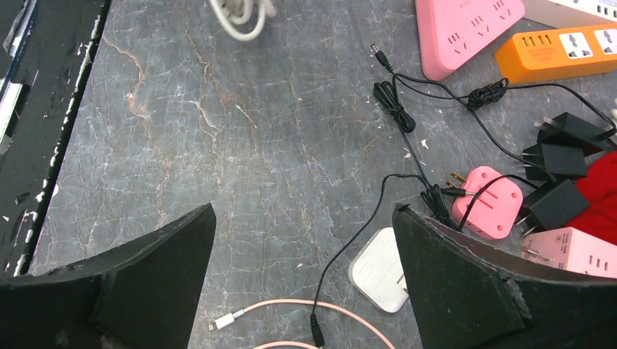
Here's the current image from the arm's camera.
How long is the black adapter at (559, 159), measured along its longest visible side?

5.2 centimetres.

